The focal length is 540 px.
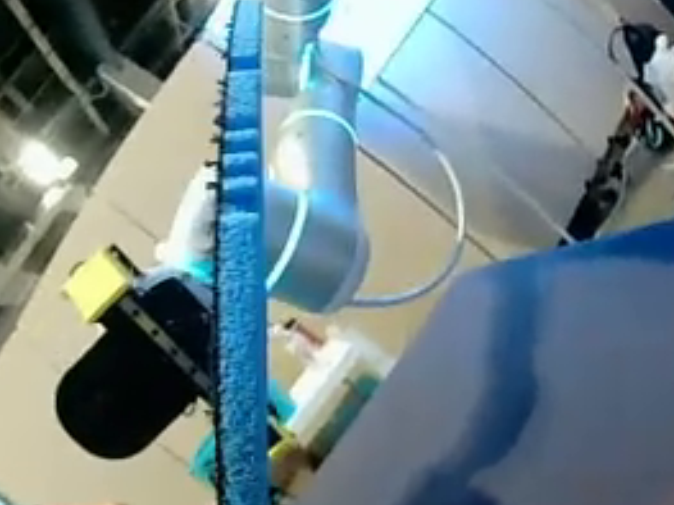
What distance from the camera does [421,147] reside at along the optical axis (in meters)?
2.273

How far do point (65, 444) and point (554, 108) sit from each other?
2.852m

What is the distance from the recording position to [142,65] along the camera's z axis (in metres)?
6.835

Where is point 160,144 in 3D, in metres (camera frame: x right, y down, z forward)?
(-0.724, -0.463, 2.155)

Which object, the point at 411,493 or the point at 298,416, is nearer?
the point at 411,493

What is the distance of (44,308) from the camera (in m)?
2.198

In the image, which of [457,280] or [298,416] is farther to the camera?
[298,416]

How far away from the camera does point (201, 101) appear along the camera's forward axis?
212.7 centimetres

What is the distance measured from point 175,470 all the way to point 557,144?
2.372m

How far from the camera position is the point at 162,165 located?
2.166 meters

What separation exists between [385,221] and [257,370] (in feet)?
7.119

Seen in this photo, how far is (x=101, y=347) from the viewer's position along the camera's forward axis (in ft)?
0.939

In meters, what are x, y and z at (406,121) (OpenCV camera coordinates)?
(0.305, -0.561, 2.273)

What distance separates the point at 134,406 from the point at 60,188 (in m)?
7.374

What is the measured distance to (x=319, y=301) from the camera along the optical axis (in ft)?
1.674

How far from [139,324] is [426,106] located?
2.201 m

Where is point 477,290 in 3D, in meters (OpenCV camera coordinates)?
(0.255, 0.064, 0.953)

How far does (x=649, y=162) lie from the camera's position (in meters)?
2.253

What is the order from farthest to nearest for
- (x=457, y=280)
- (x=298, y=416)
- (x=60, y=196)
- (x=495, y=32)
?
(x=60, y=196) → (x=495, y=32) → (x=298, y=416) → (x=457, y=280)

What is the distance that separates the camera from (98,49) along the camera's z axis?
6010 millimetres

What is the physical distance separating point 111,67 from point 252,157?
282.46 inches

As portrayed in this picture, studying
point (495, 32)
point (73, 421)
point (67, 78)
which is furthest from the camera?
point (67, 78)

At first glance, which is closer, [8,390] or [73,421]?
[73,421]
